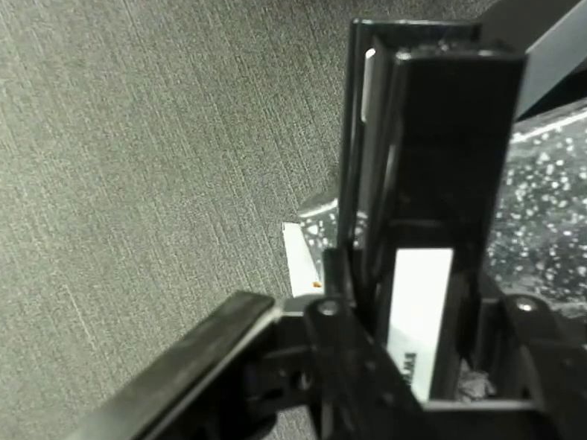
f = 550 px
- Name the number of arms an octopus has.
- Eight
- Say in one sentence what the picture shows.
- It shows a close view of black gripper parts and a glossy black upright piece over a grey textured surface, with a dark speckled item at the right.
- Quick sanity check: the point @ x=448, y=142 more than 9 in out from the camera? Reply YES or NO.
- NO
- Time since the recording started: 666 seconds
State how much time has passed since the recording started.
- 666 seconds
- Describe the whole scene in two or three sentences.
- A glossy black upright object with a pale strip on its lower front stands out in the view, with dark mechanical parts along the bottom edge. Behind it on the right is a dark, shiny area covered in white specks. The rest of the background is mostly a plain grey, finely textured surface.
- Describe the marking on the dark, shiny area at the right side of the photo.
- Scattered white specks
